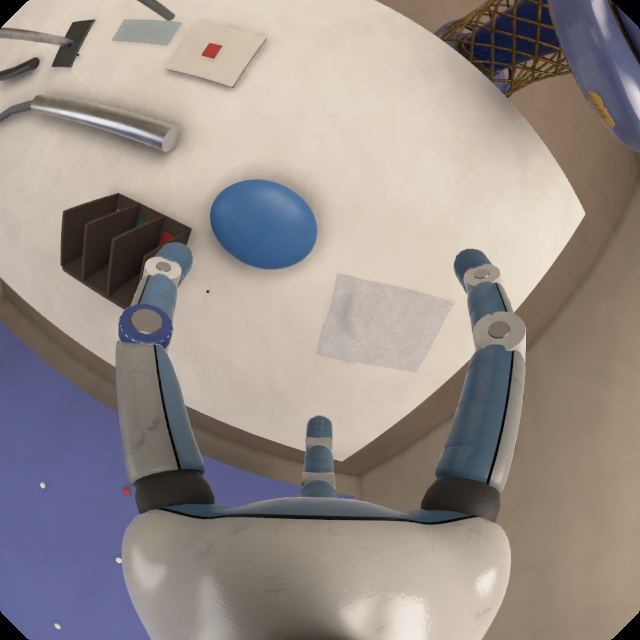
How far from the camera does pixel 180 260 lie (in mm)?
101

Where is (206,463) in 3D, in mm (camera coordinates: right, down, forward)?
(-463, 585, 883)

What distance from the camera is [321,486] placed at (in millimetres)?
112

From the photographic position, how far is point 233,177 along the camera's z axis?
0.348 meters

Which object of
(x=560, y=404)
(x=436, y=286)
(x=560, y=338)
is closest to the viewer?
(x=436, y=286)

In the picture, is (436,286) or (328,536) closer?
(328,536)

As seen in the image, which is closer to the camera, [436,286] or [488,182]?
[488,182]

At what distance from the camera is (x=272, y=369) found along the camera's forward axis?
56.0 centimetres

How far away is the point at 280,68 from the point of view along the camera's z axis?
25.2cm

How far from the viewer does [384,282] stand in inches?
17.44

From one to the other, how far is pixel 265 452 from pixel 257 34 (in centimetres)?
255.6

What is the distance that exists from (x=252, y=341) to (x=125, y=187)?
40.1cm

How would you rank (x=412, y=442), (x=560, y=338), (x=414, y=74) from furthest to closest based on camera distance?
(x=412, y=442) → (x=560, y=338) → (x=414, y=74)

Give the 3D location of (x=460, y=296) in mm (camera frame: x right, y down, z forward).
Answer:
(271, -45, 453)

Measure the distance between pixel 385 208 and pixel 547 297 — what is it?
1.600 metres

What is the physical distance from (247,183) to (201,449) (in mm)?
2155

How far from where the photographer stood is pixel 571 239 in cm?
99.8

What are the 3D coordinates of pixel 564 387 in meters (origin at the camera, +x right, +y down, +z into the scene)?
(1.489, 0.411, 1.053)

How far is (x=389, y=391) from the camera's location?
0.595m

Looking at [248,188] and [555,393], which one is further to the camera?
[555,393]

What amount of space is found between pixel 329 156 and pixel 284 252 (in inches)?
6.34

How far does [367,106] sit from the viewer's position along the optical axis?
28.6 cm

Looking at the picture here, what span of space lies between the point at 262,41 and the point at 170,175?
264 mm
